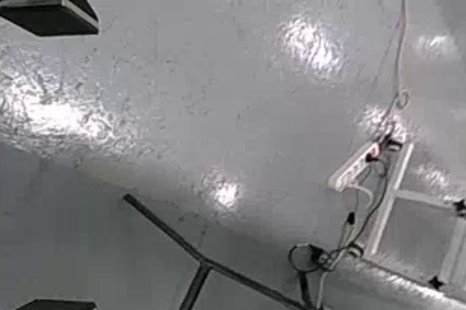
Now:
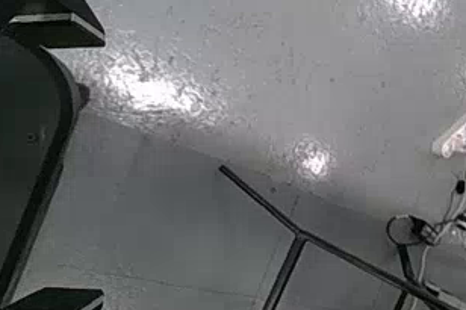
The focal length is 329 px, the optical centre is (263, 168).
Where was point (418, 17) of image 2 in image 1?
[315, 70]
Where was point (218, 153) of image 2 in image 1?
[124, 182]
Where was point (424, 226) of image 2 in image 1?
[321, 253]
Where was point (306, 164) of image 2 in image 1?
[214, 194]
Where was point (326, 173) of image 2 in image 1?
[232, 203]
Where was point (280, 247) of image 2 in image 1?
[186, 277]
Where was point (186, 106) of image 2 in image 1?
[93, 133]
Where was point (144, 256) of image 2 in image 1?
[30, 293]
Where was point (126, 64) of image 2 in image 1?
[26, 84]
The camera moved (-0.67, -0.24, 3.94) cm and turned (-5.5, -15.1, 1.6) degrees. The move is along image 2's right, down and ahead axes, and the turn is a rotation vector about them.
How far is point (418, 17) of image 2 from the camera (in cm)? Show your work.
In image 1: (315, 70)
Lens distortion: small
With the camera's turn undone = (315, 70) rotated by (5.5, 15.1, -1.6) degrees = (410, 22)
Disparity in x = 410 - 418 = -8 px, too small to triangulate
Depth by eye ≈ 87.5 cm
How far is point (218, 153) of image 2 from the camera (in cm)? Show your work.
In image 1: (124, 182)
Lens distortion: small
With the camera's turn undone = (124, 182) rotated by (5.5, 15.1, -1.6) degrees = (218, 153)
Disparity in x = 218 - 218 = 0 px, too small to triangulate
Depth by eye ≈ 72.2 cm
